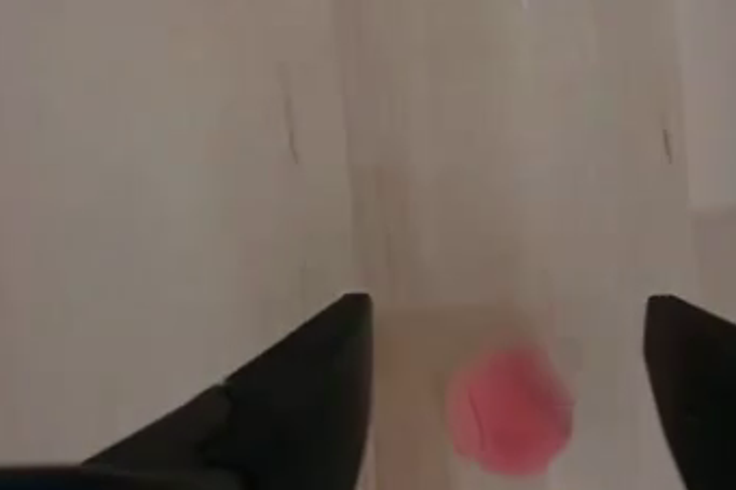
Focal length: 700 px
### What would you say the width of the pink-red fruit is (centimeters)? A rough figure will do.
The width across the pink-red fruit works out to 3 centimeters.

### What is the depth value of the pink-red fruit (centimeters)? A rough figure will do.
Judging by eye, the pink-red fruit is 17 centimeters from the camera.

